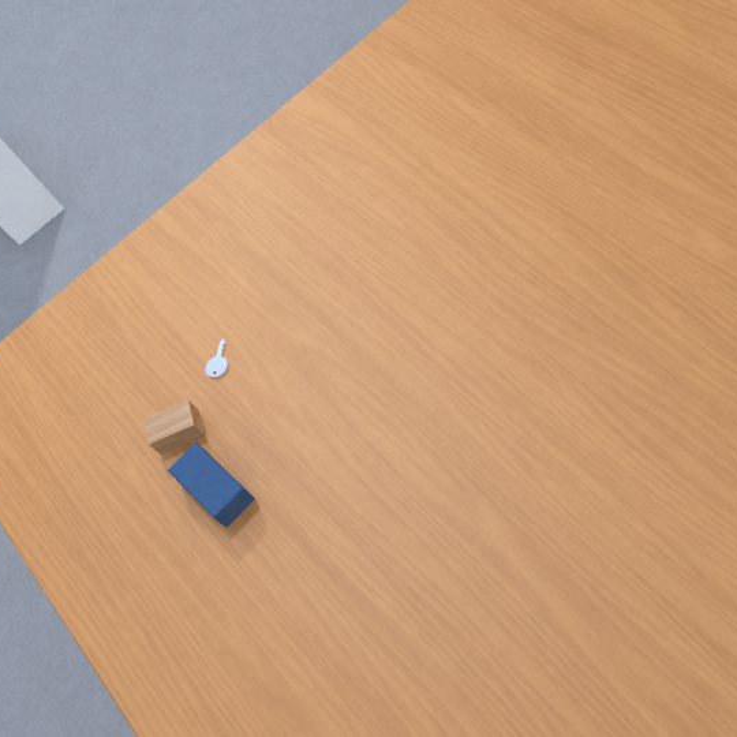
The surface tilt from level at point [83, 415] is 0°.
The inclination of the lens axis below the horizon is 56°.
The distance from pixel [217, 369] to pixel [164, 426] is 0.09 meters.
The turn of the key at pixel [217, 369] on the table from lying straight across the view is 79°.
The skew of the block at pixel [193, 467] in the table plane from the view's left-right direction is 46°.
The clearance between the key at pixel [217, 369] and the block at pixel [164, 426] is 0.04 meters.
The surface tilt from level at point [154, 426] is 0°.
